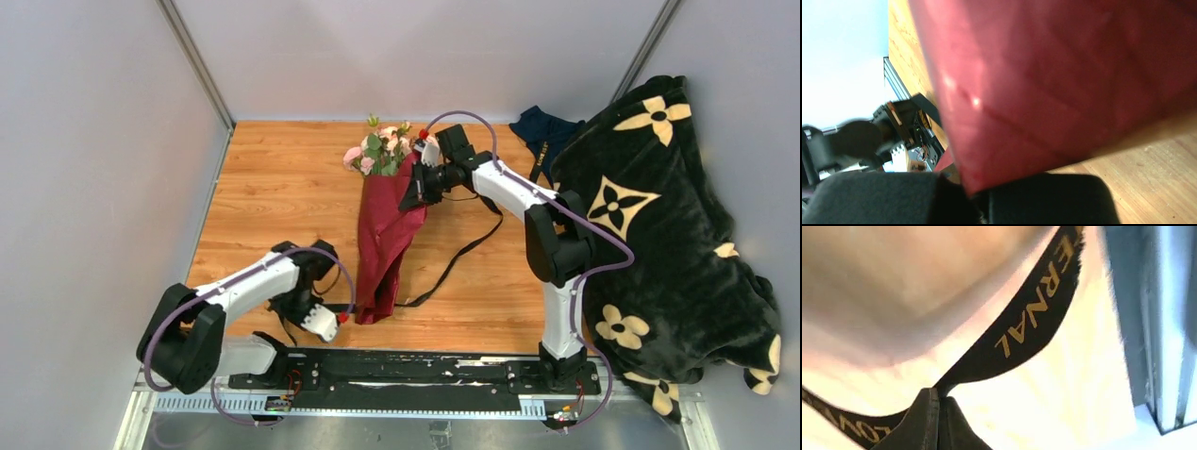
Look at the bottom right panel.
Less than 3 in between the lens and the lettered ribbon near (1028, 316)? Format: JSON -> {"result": false}
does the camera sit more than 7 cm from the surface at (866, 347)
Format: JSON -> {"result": true}
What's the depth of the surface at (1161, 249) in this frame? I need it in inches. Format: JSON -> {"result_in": 6.0}
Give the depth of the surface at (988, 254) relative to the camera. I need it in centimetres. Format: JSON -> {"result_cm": 12.6}
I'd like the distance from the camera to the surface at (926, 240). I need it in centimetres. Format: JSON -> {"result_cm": 11.3}
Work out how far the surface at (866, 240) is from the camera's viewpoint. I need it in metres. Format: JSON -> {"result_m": 0.105}
